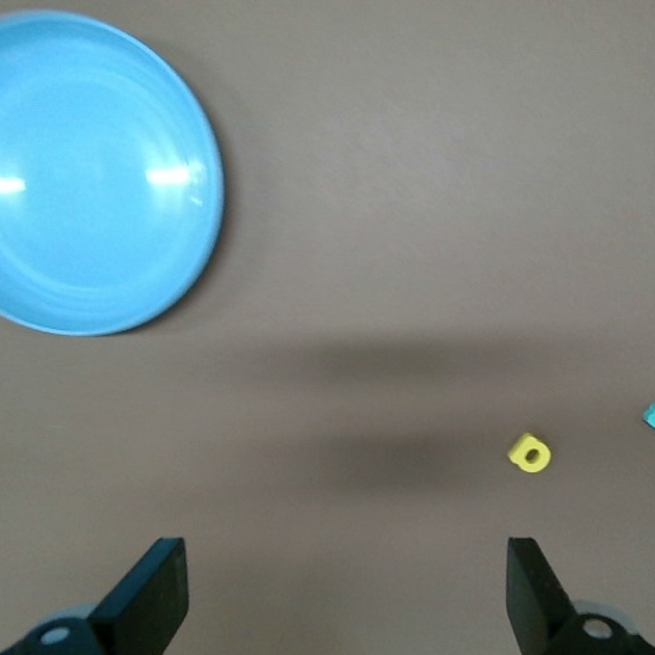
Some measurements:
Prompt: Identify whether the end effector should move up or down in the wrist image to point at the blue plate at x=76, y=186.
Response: up

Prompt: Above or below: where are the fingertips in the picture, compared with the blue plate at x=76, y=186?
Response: below

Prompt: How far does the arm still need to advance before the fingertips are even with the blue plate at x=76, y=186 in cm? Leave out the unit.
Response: 21.3

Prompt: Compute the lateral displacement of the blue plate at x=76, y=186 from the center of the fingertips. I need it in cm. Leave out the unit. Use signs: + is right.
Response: -19.6

